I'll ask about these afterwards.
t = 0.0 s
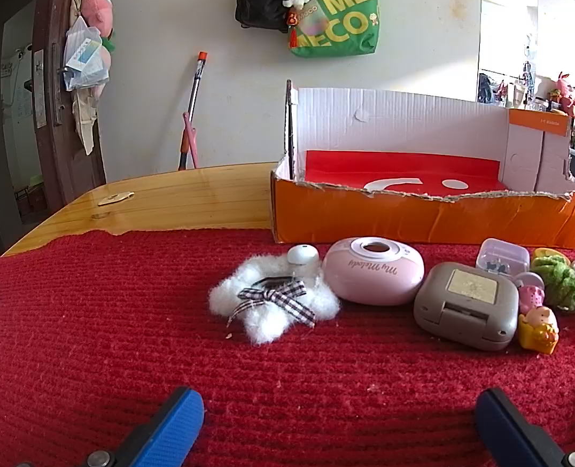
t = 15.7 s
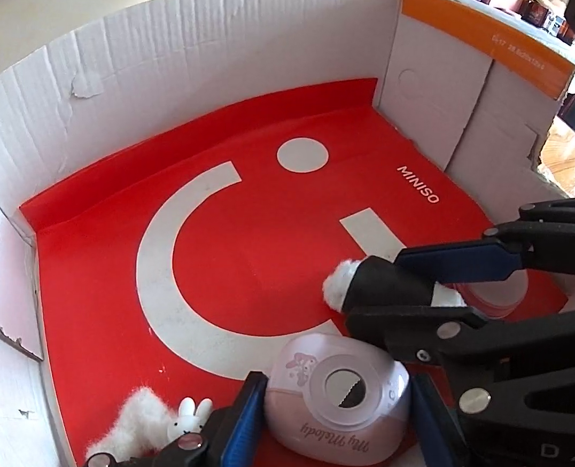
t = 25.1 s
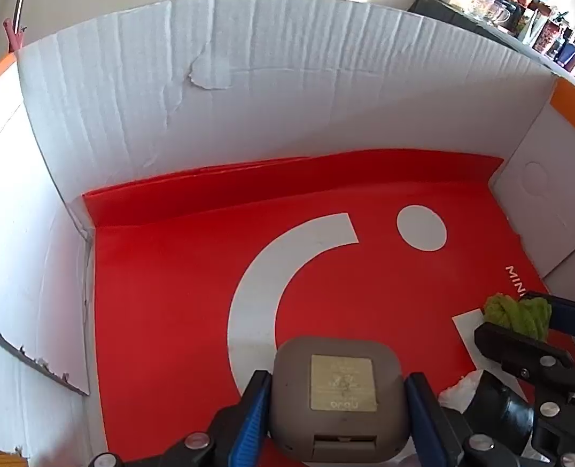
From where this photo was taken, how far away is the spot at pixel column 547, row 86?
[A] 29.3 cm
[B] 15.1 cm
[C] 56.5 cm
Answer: [B]
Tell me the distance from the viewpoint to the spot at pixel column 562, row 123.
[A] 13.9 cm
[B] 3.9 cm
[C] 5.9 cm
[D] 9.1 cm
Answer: [A]
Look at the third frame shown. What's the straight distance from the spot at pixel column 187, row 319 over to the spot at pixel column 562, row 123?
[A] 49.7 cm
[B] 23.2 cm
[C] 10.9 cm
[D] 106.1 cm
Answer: [B]
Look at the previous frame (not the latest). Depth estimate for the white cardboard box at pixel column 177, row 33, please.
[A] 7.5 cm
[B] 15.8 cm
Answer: [B]
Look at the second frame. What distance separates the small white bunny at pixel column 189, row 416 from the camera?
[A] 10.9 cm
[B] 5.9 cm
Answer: [A]
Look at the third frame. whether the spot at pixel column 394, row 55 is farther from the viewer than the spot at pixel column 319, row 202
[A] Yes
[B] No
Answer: [B]
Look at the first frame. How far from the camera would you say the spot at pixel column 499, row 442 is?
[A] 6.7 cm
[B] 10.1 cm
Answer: [A]
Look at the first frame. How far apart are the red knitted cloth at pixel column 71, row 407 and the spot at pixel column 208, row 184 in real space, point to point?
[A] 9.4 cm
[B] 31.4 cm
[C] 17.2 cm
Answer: [B]
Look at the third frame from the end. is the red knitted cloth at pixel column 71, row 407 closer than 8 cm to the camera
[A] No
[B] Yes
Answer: [A]
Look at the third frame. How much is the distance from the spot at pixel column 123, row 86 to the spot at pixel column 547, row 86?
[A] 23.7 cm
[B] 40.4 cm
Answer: [A]
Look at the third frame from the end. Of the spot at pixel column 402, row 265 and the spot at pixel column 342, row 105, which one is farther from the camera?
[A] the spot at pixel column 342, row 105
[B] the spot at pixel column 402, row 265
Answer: [A]
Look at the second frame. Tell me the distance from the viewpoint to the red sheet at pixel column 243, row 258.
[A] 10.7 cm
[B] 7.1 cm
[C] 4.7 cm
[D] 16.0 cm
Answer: [D]
